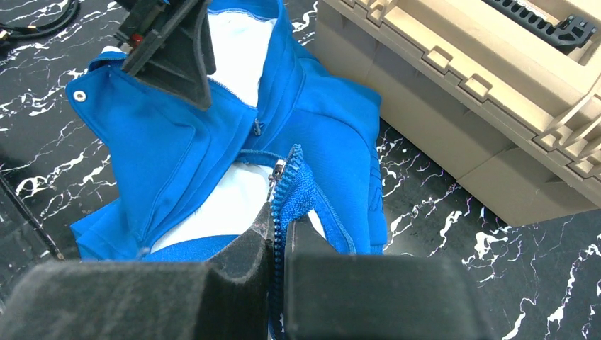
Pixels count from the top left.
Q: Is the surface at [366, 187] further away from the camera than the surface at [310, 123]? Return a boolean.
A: false
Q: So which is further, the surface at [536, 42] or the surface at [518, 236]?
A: the surface at [518, 236]
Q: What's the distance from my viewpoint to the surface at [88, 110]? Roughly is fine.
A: around 384 millimetres
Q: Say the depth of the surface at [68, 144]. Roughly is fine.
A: around 431 millimetres
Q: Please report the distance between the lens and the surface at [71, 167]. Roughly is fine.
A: around 418 millimetres
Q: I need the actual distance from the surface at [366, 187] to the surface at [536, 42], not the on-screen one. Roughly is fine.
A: around 214 millimetres
